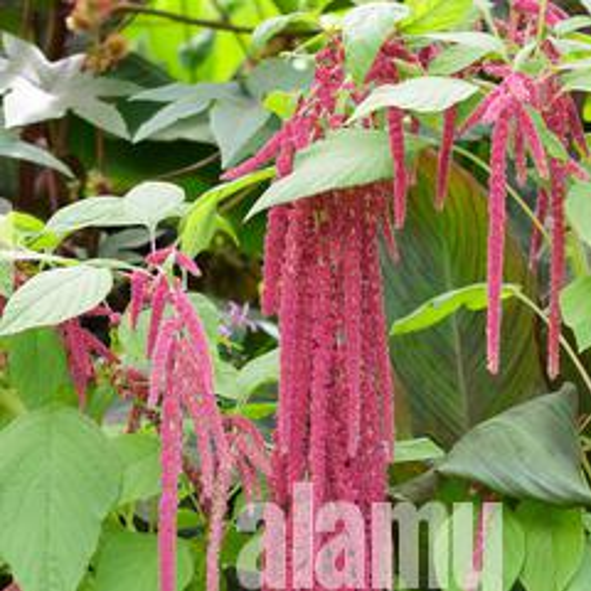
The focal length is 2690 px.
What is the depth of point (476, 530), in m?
1.73
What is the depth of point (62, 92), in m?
2.20
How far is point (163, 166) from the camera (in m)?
2.48
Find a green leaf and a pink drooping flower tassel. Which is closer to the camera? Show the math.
Green leaf: at (459, 338), depth ~ 194.7 cm
Pink drooping flower tassel: at (321, 562), depth ~ 162.6 cm
Depths: 162.6 < 194.7
Closer to the camera: pink drooping flower tassel
